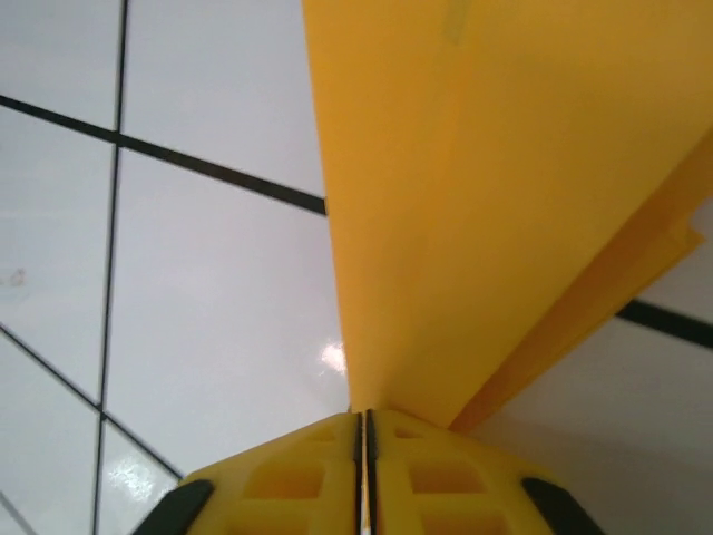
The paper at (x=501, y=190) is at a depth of 6.9 centimeters.
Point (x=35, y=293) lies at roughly 17.7 centimeters from the camera.
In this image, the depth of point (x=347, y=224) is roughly 8.8 centimeters.
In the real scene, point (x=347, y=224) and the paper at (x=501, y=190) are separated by 3.2 centimeters, point to point.
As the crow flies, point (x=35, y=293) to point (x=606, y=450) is 20.3 centimeters.
